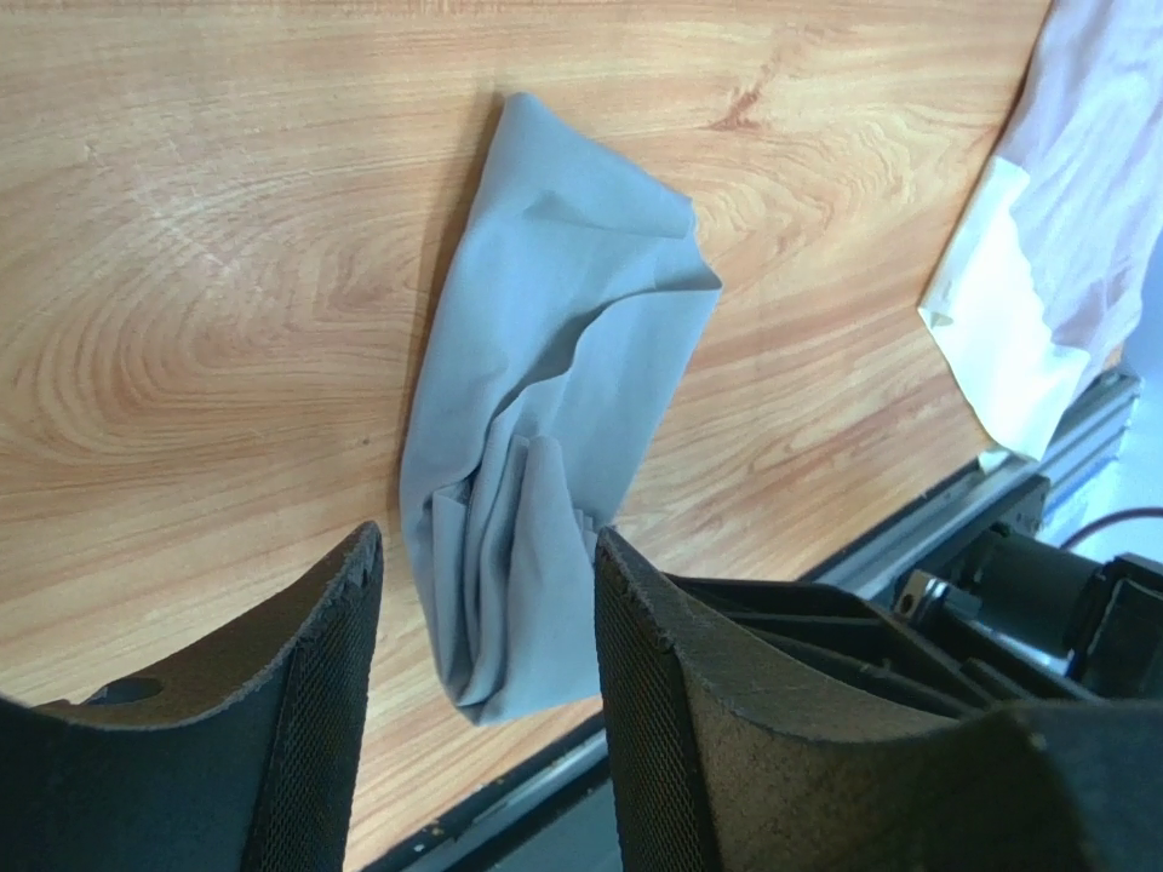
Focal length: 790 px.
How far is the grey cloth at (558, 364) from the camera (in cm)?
20.3
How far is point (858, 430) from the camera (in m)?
0.354
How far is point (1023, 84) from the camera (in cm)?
34.8
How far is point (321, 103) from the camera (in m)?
0.157
